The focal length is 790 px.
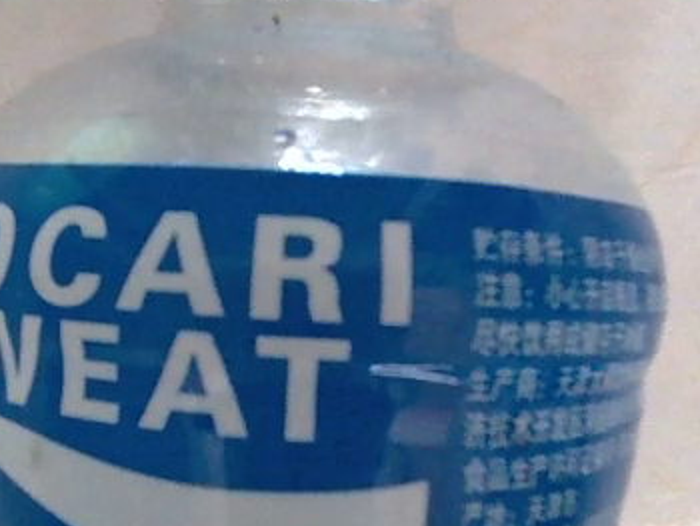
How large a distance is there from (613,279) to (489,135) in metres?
0.01

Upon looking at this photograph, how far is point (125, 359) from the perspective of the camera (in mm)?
52

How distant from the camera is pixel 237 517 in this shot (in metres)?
0.05

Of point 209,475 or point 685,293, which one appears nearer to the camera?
point 209,475

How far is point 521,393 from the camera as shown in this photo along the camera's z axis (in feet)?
0.19

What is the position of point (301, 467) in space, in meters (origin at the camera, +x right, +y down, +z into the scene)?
(-0.003, 0.014, 0.052)

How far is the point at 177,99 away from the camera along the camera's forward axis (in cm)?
6.1

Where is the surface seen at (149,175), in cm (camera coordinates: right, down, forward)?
(-1.4, -0.6, 5.4)

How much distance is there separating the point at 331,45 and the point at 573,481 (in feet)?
0.13

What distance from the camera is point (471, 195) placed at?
0.191 ft

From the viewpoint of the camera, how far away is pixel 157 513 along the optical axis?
0.05 m

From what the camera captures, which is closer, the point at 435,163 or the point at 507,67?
the point at 435,163

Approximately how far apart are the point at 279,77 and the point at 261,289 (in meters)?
0.02

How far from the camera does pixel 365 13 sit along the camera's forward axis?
0.07 m

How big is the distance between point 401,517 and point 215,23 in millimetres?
45

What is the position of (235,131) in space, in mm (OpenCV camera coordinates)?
(-9, -10, 58)

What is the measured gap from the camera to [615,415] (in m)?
0.07

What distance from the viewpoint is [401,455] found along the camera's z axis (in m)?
0.05

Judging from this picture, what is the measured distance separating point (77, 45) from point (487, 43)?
56 mm

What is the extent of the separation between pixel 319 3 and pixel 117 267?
0.107 feet

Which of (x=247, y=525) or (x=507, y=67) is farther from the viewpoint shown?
(x=507, y=67)
